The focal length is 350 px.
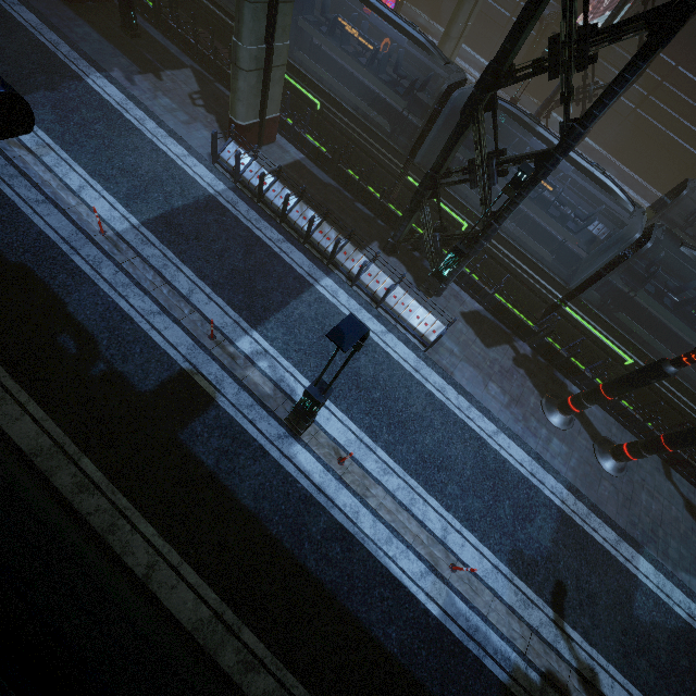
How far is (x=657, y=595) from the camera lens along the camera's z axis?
1064 cm

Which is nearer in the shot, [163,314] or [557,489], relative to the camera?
[163,314]

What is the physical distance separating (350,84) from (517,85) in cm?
2225

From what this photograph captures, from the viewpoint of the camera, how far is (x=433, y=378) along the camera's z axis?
11.8 meters

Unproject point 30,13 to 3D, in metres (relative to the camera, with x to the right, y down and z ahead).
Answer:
(-12.85, -13.56, 14.11)

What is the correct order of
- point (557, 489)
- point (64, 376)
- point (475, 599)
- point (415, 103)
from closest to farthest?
point (64, 376)
point (475, 599)
point (557, 489)
point (415, 103)

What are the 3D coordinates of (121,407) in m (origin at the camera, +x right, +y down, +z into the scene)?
(-5.47, 1.43, 8.40)

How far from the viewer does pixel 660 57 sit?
24.1 meters

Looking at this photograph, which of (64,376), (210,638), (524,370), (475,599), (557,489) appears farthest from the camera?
(524,370)

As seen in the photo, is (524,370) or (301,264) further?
(524,370)

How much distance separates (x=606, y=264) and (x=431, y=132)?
836 centimetres

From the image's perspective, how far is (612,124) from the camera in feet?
90.6

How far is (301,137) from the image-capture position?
15008 mm

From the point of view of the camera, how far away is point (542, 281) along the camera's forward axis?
45.2 ft

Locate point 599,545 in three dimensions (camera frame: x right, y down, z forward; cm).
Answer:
(783, 614, 1083)

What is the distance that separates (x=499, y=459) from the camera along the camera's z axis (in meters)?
11.1

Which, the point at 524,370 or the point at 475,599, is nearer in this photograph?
the point at 475,599

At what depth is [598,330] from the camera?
13.5 meters

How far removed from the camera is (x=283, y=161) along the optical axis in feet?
48.5

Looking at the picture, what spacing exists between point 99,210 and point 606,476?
1902 cm

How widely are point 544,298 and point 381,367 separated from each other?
7862 millimetres

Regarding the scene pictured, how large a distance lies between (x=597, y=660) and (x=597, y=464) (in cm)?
567

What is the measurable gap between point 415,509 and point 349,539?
2.06 m
